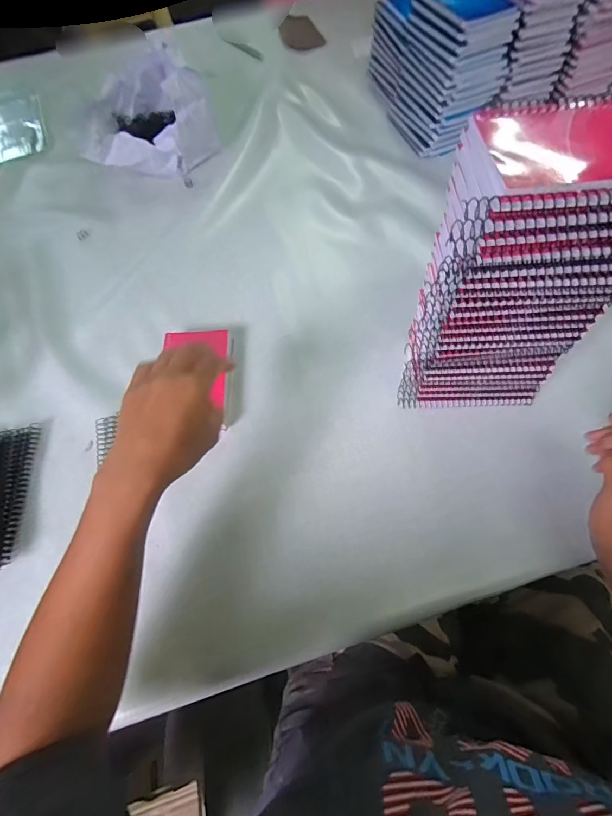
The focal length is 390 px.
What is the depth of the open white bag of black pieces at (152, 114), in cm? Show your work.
Opposite edges: (175, 53), (90, 160)
Real span ≈ 22.9 cm
Span in pixels = √((175 - 90)² + (160 - 53)²) = 137 px
Depth = focal length · real span / span in pixels = 390 · 22.9 / 137 = 65.2 cm
